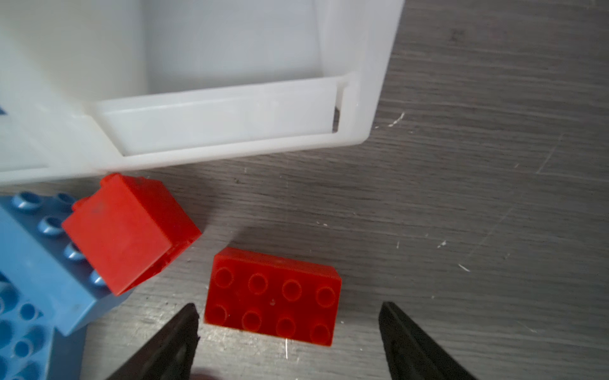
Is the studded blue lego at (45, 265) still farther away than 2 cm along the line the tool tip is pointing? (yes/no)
no

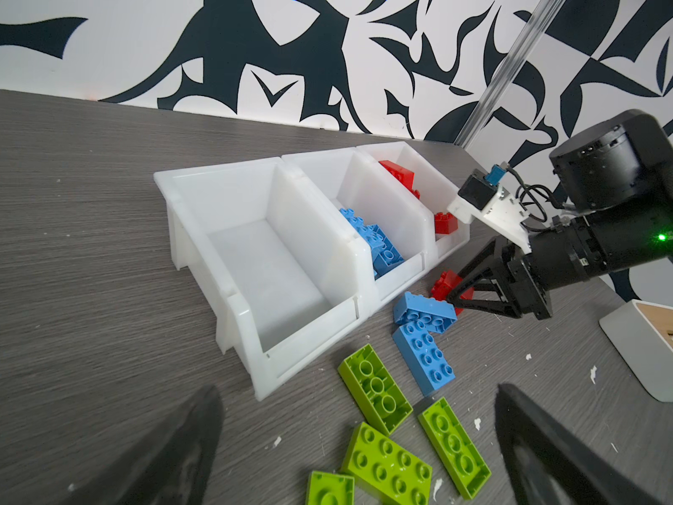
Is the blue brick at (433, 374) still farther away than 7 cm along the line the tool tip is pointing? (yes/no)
yes

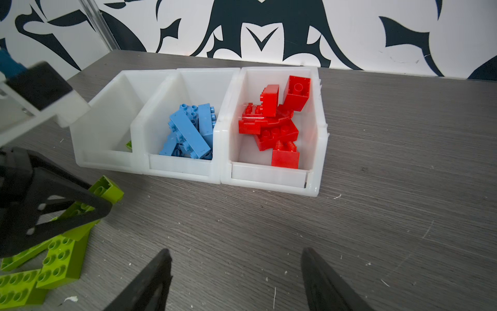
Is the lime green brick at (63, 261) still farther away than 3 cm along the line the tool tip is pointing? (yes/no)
yes

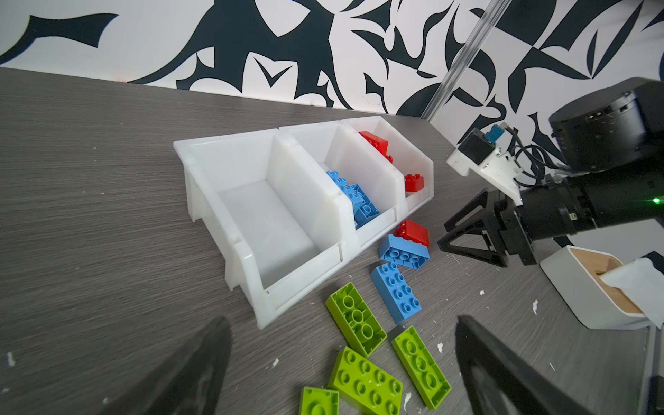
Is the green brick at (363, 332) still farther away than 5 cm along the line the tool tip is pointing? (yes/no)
yes

